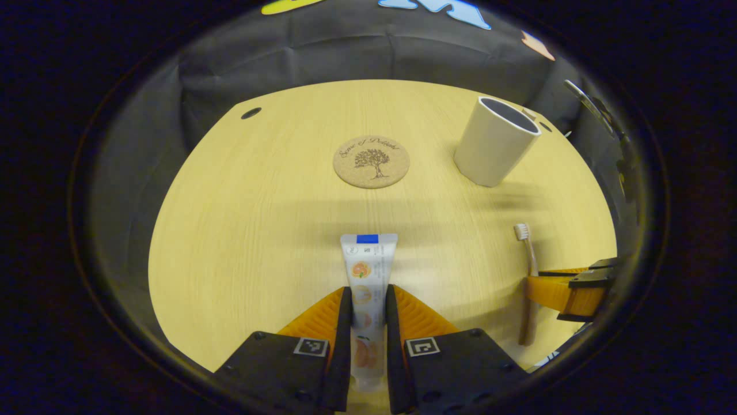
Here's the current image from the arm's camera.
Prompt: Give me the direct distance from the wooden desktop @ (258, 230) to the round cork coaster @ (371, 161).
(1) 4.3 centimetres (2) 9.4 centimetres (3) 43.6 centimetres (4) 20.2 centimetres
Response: 4

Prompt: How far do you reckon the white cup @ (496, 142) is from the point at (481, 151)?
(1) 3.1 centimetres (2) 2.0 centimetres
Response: 1

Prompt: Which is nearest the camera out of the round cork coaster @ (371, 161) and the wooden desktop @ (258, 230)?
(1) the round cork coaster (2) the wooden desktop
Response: 2

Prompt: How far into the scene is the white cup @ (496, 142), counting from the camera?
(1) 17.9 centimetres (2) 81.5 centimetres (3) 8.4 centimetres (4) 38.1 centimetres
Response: 1

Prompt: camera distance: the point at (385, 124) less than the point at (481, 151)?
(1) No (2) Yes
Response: 1

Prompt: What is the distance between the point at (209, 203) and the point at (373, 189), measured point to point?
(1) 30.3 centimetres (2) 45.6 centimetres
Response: 1

